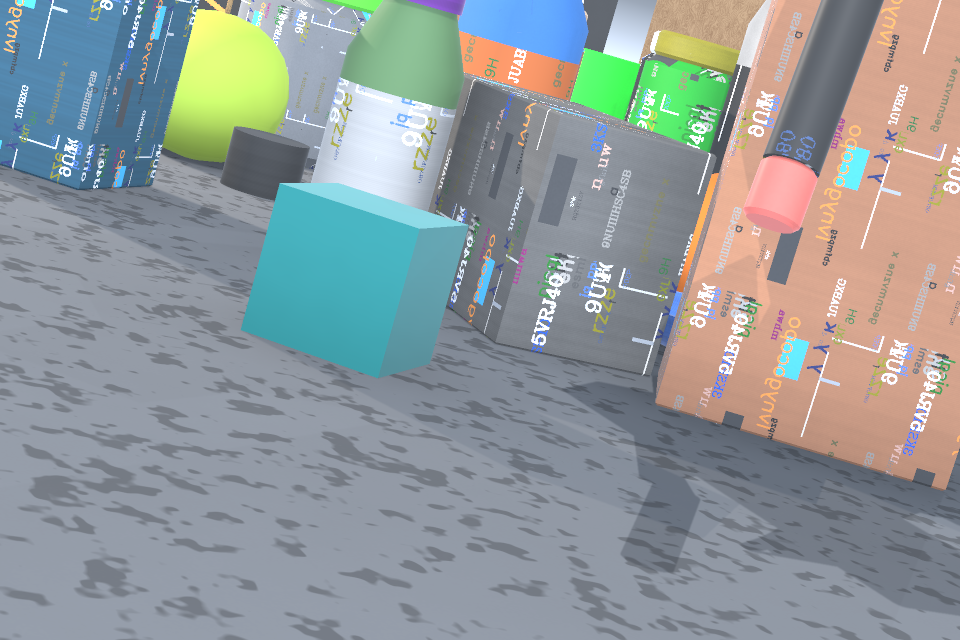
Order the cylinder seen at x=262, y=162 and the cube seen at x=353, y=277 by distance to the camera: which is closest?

cube

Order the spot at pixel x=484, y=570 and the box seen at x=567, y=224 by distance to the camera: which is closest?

spot at pixel x=484, y=570

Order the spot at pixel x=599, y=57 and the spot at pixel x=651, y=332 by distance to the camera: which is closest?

spot at pixel x=651, y=332

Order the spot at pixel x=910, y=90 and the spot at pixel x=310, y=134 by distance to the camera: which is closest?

spot at pixel x=910, y=90

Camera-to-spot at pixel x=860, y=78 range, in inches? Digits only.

23.1

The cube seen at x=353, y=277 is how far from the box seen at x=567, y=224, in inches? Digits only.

4.9

